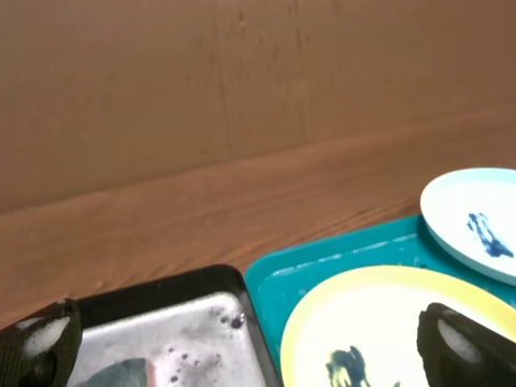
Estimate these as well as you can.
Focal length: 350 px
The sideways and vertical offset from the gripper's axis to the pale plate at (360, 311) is 10 centimeters right and 15 centimeters down.
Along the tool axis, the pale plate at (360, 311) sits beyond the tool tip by 16 centimeters.
